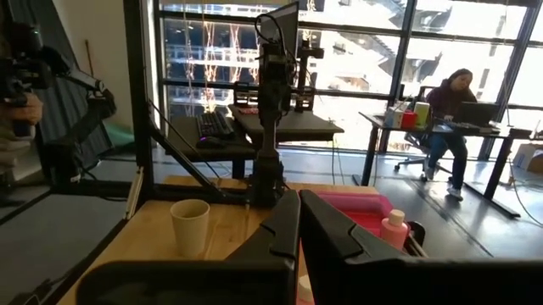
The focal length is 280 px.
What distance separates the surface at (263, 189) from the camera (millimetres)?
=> 824 millimetres
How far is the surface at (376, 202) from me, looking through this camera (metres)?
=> 0.831 metres
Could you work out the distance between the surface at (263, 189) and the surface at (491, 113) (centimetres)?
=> 267.0 centimetres
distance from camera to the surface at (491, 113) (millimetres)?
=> 2517 millimetres
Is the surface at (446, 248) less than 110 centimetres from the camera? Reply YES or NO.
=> NO
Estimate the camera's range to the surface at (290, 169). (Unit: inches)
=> 123.1 inches
